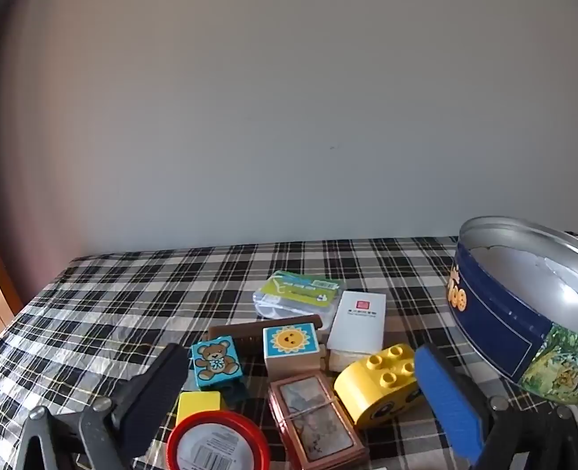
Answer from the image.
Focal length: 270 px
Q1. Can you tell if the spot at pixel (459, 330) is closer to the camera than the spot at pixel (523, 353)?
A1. no

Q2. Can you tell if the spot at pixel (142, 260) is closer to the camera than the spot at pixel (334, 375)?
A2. no

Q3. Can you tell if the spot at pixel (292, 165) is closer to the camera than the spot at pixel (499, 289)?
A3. no

